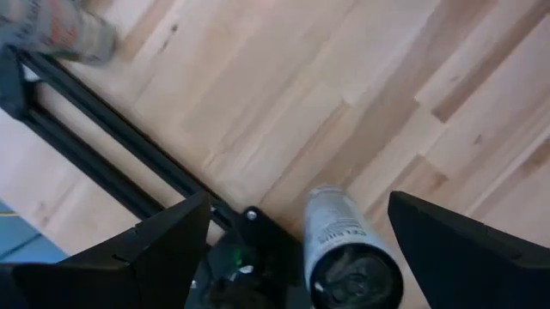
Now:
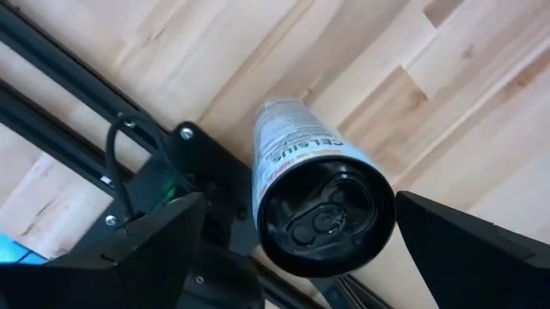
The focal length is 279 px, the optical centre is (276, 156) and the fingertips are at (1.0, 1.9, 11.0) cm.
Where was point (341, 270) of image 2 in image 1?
out of view
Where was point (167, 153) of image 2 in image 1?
[237, 230]
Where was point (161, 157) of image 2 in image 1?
[233, 234]
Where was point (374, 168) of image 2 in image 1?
[387, 254]
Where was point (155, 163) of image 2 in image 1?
[228, 238]
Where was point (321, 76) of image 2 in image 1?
[353, 167]
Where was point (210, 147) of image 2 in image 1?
[269, 225]
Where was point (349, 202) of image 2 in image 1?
[370, 274]
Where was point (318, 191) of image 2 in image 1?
[349, 265]
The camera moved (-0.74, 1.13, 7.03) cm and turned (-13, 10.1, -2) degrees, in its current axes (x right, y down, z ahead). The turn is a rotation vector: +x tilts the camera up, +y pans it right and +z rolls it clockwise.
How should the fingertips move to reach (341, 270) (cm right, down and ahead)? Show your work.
In image 1: out of view, so can't triangulate
Depth by eye ≈ 11.5 cm
Right of the camera = (x − centre x) × depth ÷ focal length = (341 − 276) × 11.5 ÷ 279 = 2.7 cm
Down from the camera = (y − centre y) × depth ÷ focal length = (270 − 156) × 11.5 ÷ 279 = 4.7 cm
Offset = (right, down, depth) − fingertips = (2.7, 4.7, 11.5) − (1.0, 1.9, 11.0) = (1.7, 2.8, 0.5) cm
Between the fingers? no
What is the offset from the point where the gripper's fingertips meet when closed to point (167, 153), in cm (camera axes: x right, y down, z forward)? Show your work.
In image 1: (237, 230)
Lens distortion: small
Without the rotation = (237, 230) rotated by (13, -10.1, 2) degrees = (186, 164)
Disparity in x = 186 − 167 = 19 px
Pixels from centre = 186 − 276 = -90 px
Depth = (focal length × move right − pixels from centre × move ahead) ÷ disparity = (279 × (-0.74) − (-90) × 7.03) ÷ 19 = (-206.46 − (-632.7)) ÷ 19 = 426.24 ÷ 19 = 22.4 cm
Right of the camera = (x − centre x) × depth ÷ focal length = (167 − 276) × 22.4 ÷ 279 = -8.8 cm
Down from the camera = (y − centre y) × depth ÷ focal length = (153 − 156) × 22.4 ÷ 279 = -0.2 cm
Offset = (right, down, depth) − fingertips = (-8.8, -0.2, 22.4) − (1.0, 1.9, 11.0) = (-9.8, -2.1, 11.4) cm
Between the fingers? no
